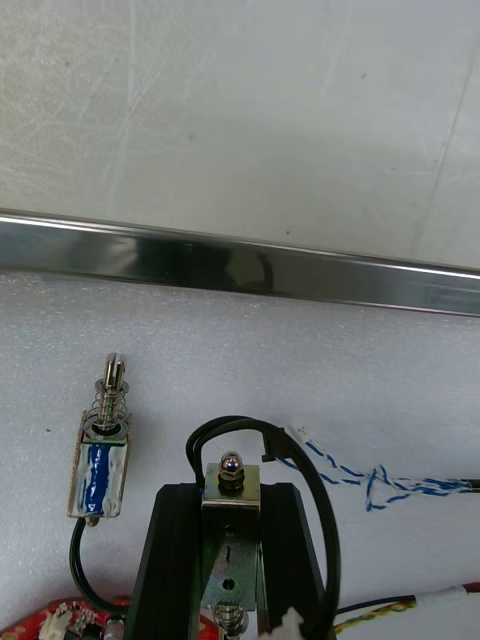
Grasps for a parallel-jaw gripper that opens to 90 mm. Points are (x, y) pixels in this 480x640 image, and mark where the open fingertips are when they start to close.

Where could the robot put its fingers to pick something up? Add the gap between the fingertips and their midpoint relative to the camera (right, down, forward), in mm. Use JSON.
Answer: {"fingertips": [[40, 443], [164, 452]], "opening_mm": 39, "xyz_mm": [-41, 45, 128]}

